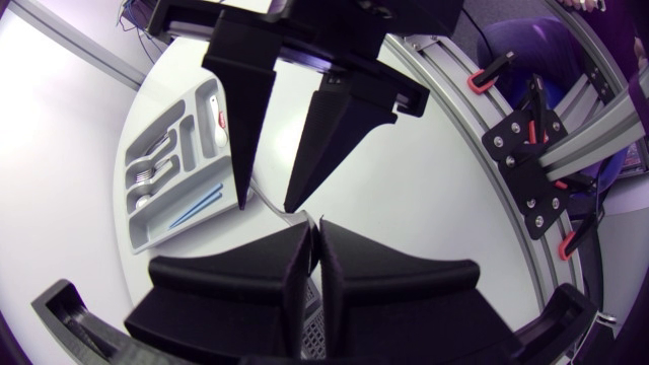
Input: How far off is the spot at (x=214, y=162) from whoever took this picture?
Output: 14.2 in.
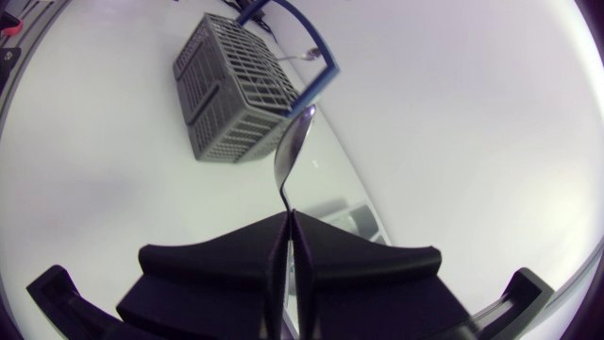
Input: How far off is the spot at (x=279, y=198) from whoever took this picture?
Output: 14.3 in.
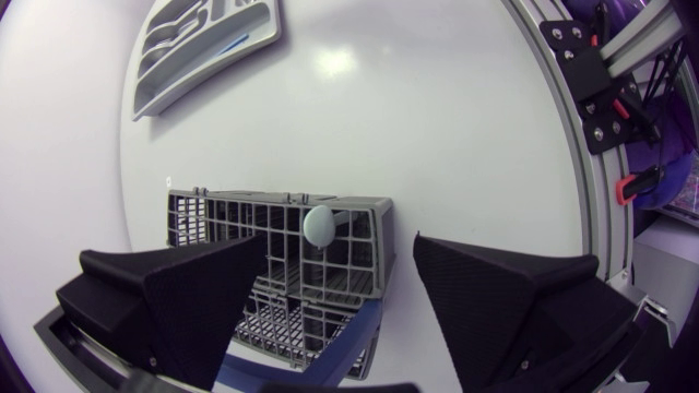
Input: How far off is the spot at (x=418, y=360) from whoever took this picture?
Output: 9.7 in.
